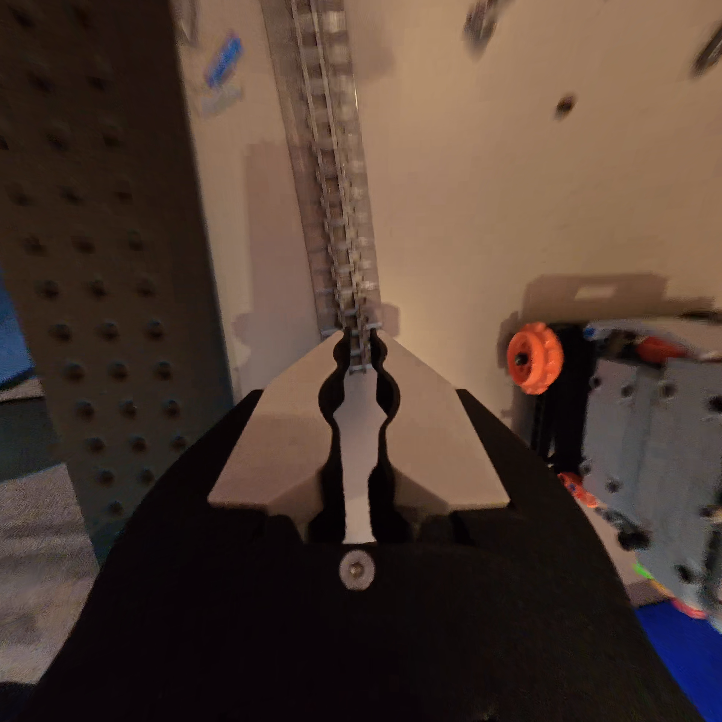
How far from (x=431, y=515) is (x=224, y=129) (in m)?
0.196

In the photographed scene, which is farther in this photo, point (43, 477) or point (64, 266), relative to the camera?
point (43, 477)

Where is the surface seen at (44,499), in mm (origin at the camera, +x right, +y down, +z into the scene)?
(-1092, 479, 1044)

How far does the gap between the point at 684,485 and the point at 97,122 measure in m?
0.279

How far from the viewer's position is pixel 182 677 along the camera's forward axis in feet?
0.128

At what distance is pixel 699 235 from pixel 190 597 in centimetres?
29.3

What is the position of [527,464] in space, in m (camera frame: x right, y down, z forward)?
(0.040, 0.025, 0.072)

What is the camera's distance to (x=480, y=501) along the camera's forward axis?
6.4 centimetres

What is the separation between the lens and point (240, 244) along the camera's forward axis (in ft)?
0.558

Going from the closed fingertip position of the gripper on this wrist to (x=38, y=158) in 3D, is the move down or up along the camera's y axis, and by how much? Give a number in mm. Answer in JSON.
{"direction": "up", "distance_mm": 76}

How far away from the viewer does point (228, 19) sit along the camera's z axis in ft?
0.470

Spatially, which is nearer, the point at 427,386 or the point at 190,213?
the point at 427,386

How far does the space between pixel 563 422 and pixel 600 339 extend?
0.053 m

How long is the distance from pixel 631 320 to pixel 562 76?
0.440ft

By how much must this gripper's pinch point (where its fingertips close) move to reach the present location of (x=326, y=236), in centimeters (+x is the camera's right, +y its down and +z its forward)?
(-2.0, -5.5, 1.8)

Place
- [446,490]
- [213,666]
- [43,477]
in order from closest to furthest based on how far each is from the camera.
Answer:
[213,666]
[446,490]
[43,477]

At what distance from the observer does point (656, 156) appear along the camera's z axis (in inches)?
6.74

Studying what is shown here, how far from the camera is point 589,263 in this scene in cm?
18.5

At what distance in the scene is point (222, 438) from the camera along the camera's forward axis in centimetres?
7.8

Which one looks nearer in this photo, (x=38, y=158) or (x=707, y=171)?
(x=38, y=158)

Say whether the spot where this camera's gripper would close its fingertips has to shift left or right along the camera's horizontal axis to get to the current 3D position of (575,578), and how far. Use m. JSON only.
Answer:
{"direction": "right", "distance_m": 0.036}

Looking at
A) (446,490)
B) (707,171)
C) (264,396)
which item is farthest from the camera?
(707,171)

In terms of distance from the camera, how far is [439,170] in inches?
6.56

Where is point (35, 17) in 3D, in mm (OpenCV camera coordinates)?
(-133, -140, 123)

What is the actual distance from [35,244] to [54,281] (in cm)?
1.7

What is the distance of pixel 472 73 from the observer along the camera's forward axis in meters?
0.155

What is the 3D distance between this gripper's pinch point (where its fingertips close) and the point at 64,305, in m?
0.152
